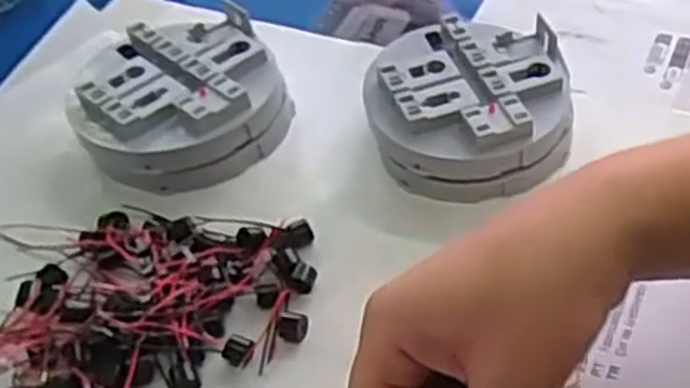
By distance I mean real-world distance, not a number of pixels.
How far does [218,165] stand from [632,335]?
0.741 feet

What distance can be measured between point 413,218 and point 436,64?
81 millimetres

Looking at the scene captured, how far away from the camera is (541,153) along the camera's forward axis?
0.42m

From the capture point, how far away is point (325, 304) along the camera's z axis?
398mm

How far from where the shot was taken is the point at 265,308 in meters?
0.41

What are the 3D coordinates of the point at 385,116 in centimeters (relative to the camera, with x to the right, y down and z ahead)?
(2.1, -3.8, 43.0)

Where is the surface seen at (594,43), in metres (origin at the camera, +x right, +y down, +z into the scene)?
(0.146, -0.089, 0.494)

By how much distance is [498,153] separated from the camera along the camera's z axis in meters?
0.41

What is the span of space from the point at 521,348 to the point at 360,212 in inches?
6.40

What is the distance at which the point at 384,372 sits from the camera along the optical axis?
0.981 ft

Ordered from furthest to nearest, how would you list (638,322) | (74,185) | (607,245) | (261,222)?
(74,185) > (261,222) > (638,322) > (607,245)

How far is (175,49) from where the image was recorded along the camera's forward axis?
0.48m

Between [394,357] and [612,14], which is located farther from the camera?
[612,14]

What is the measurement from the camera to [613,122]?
17.75 inches

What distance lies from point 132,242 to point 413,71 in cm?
15.5

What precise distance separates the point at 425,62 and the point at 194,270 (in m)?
0.15

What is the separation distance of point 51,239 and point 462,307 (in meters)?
0.23

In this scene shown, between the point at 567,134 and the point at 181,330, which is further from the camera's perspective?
the point at 567,134

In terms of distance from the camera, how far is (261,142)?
471 mm

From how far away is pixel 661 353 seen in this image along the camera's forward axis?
0.35 meters

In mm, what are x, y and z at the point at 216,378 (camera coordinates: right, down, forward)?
(-52, 79, 383)

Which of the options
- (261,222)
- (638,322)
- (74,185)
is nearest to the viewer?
(638,322)
